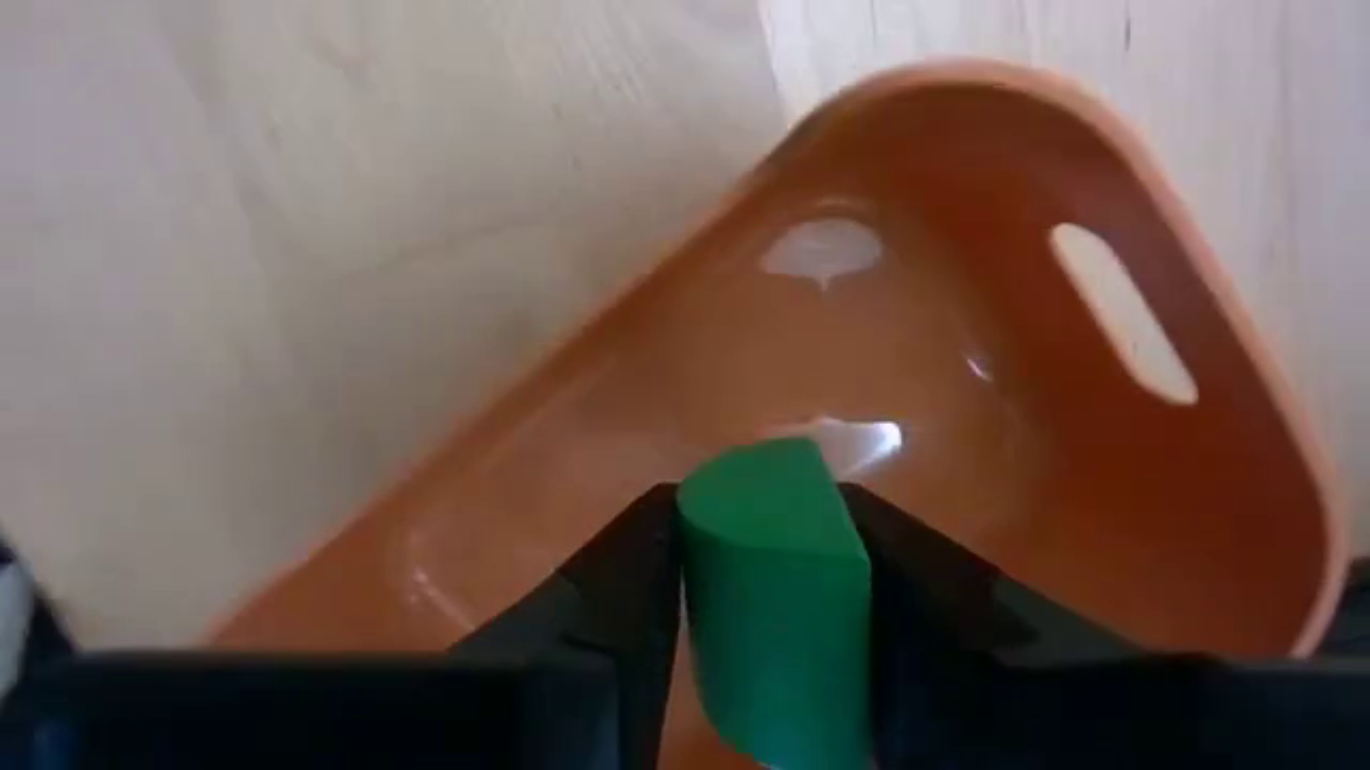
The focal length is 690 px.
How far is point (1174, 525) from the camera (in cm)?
11.8
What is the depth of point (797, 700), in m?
0.079
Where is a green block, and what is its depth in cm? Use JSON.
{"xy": [771, 582], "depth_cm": 7.8}
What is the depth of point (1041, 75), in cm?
12.4
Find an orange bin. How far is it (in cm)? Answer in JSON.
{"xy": [1114, 458], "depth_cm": 13.1}
